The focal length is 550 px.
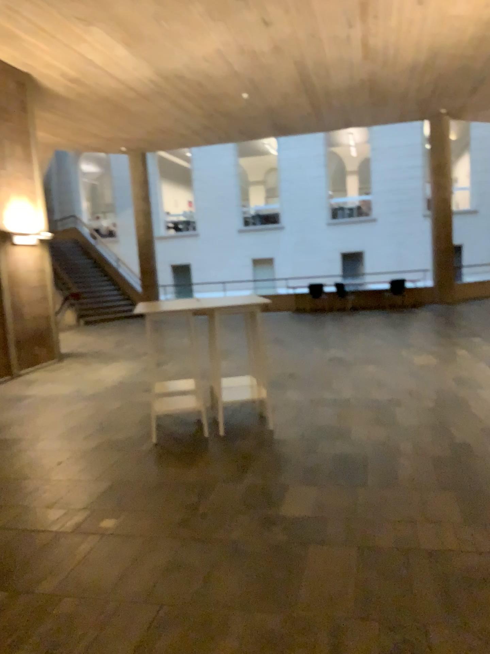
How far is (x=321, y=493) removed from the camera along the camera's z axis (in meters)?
3.57

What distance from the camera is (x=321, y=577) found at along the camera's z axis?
266 centimetres

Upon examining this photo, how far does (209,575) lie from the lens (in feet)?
9.00

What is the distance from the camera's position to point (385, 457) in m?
4.10

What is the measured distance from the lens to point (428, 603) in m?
2.43

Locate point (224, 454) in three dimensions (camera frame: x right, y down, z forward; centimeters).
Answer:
(-17, 103, 437)

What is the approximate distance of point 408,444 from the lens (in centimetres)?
432

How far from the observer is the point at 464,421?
473cm

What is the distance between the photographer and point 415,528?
120 inches

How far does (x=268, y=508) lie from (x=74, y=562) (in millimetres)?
1163

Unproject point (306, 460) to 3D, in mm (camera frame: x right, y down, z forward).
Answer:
(456, 1018, 4160)

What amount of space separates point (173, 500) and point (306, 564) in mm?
1151

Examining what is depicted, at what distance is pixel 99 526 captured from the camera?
3338 millimetres

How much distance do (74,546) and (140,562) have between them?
1.53 ft

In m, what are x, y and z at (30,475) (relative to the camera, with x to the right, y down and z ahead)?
(-1.66, 1.16, 4.24)
